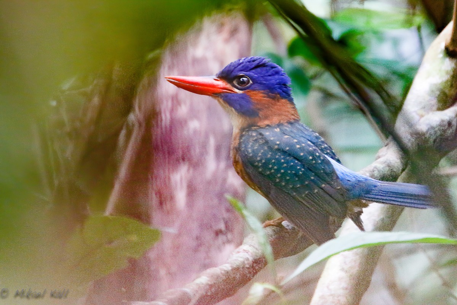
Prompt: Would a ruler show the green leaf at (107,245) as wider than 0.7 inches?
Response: yes

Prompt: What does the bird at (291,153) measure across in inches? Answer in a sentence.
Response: From the image, the width of the bird at (291,153) is estimated at 2.6 inches.

